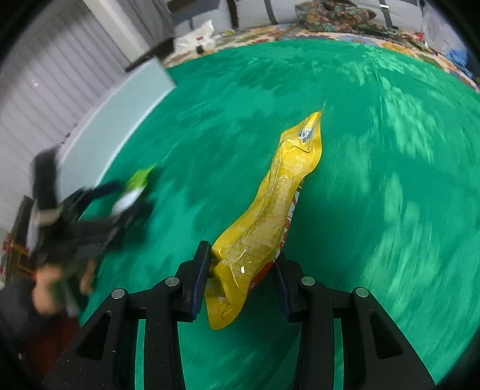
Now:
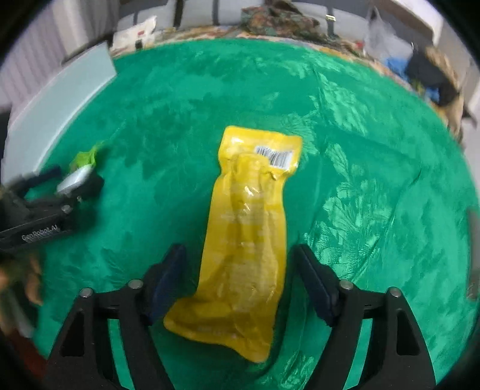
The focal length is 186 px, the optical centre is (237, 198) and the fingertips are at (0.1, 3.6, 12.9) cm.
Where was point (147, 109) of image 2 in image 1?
[198, 129]
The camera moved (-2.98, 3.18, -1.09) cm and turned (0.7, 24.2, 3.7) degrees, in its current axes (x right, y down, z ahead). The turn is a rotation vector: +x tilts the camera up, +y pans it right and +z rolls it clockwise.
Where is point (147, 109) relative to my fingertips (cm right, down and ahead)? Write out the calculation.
Match in image 1: (198, 129)
Lens distortion: too large to triangulate
Depth by eye ≈ 19.7 cm
Right of the camera ≈ -11.5 cm
Down from the camera ≈ -11.4 cm
From the fingertips = (right, down, depth) − fingertips = (-11.5, -11.4, 19.7) − (0.1, 3.6, 12.9) = (-11.6, -15.0, 6.8) cm
Between the fingers? no
